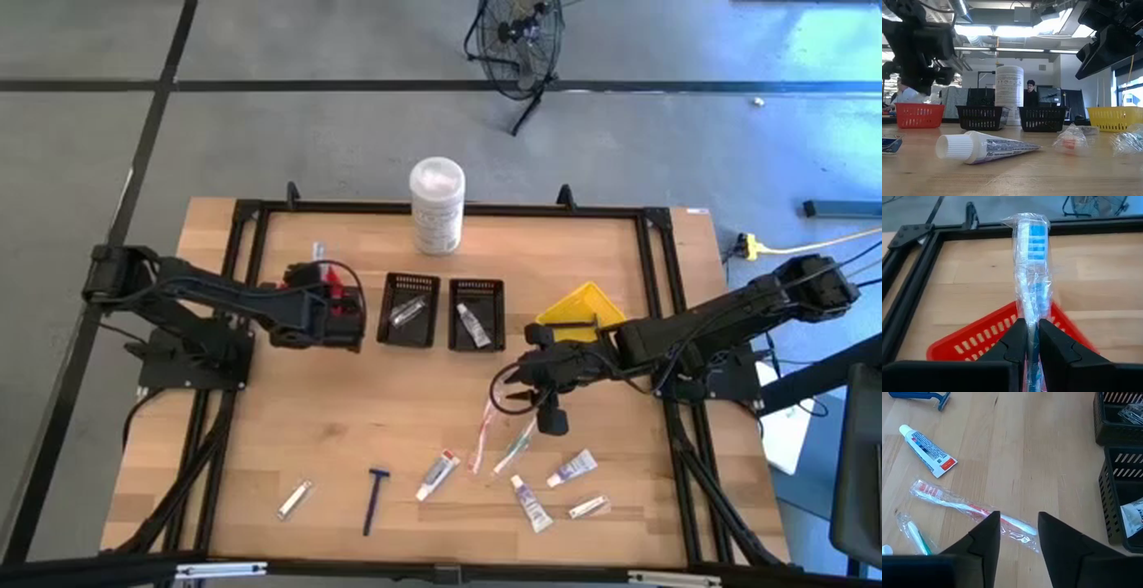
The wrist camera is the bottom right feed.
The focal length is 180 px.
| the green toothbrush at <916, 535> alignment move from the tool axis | Left by 11.2 cm, down by 6.3 cm. |
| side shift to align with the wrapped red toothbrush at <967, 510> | Left by 5.5 cm. |
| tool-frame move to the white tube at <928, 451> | Left by 11.8 cm, up by 1.9 cm, forward by 15.5 cm. |
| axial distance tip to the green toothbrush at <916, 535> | 7.3 cm. |
